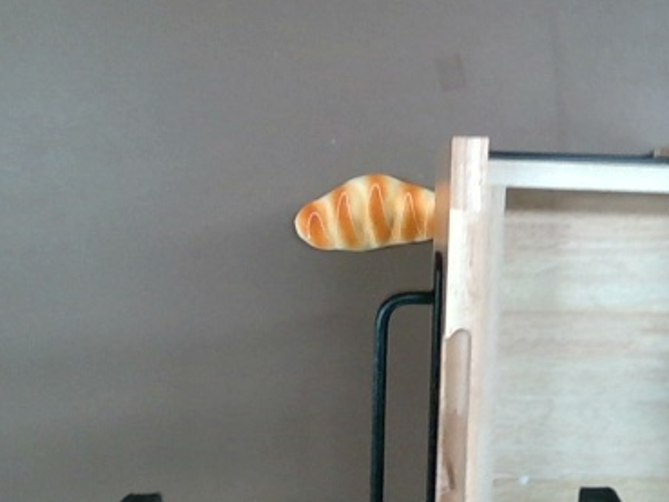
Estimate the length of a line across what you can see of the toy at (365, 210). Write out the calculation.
True size ~ 6.3 cm
Endpoints: (365, 176), (365, 251)
Size in pixels = 251 - 176 = 75 px
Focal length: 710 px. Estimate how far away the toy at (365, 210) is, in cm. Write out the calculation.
Distance from the camera = focal length * true size / size in pixels = 710 * 6.3 / 75 = 59.6 cm
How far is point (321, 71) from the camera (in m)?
0.615
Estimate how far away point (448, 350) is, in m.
0.328
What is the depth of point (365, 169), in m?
0.623
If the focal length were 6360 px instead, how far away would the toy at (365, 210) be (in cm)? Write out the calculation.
Distance from the camera = focal length * true size / size in pixels = 6360 * 6.3 / 75 = 534.2 cm
